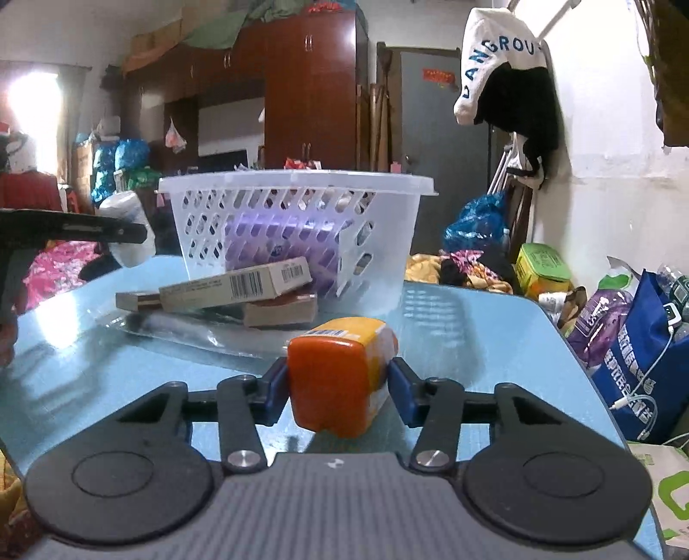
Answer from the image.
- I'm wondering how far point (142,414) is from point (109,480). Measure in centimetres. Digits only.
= 3.7
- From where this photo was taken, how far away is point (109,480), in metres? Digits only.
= 0.038
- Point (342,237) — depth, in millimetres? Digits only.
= 270
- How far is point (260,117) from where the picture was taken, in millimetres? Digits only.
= 2542
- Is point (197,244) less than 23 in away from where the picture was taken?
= yes
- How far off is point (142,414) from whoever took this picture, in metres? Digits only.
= 0.071
